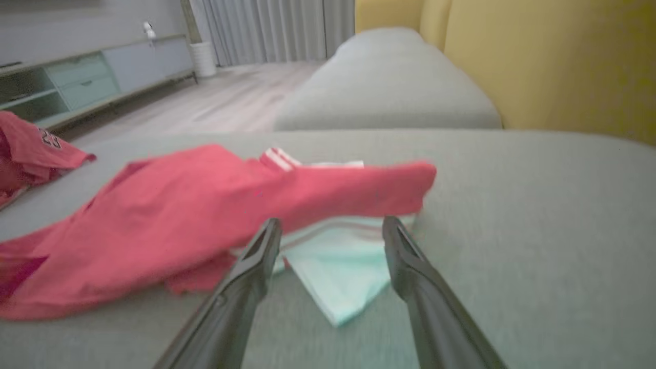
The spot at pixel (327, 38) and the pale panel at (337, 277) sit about 387.8 cm from each other.
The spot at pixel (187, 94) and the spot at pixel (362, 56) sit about 216.8 cm from each other.
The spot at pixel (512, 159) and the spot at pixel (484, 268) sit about 18.4 cm from each other.
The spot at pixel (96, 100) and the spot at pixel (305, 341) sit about 254.2 cm from each other.
